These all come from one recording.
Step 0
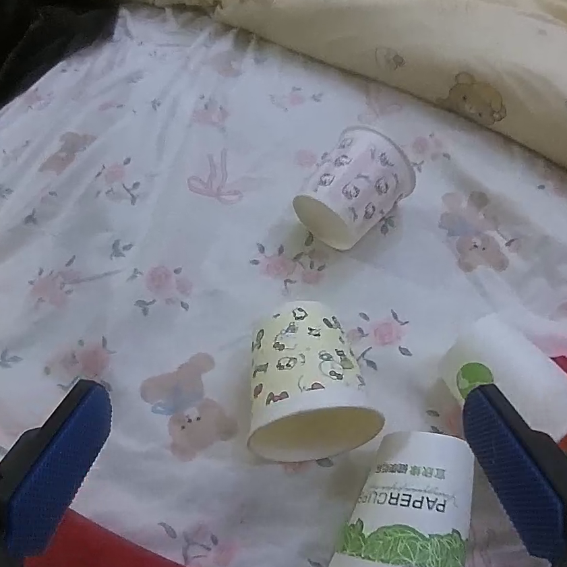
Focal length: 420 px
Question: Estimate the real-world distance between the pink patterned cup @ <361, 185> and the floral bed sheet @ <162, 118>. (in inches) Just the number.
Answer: 9.0

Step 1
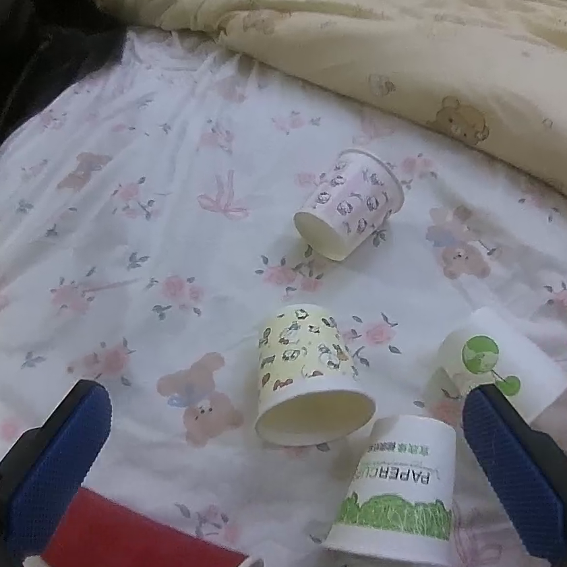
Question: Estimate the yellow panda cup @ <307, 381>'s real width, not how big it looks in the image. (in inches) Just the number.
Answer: 2.3

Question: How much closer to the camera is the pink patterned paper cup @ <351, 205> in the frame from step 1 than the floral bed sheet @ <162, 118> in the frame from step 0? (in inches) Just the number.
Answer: 3.1

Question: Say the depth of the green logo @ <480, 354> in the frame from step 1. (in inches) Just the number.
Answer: 9.1

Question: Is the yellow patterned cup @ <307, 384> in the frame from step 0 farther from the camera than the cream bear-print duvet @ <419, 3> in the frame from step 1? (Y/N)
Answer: N

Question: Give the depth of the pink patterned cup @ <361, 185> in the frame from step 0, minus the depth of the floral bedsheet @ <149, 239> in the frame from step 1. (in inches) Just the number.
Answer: -3.3

